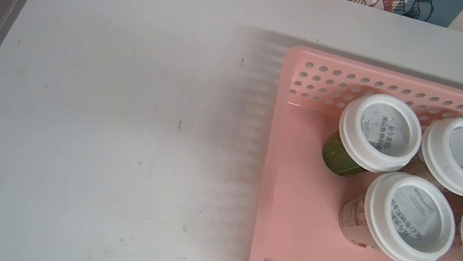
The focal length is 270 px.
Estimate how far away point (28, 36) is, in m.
0.335
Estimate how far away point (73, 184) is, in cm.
28.4
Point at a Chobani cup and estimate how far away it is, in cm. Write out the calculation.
Position in the image: (374, 143)
Endpoints: (367, 96), (373, 171)
Size in the image = √((373 − 367)² + (171 − 96)²) = 75 px
True size ≈ 6.7 cm
Distance from the camera = focal length × true size / size in the image = 270 × 6.7 / 75 = 24.1 cm
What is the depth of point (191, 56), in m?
0.346
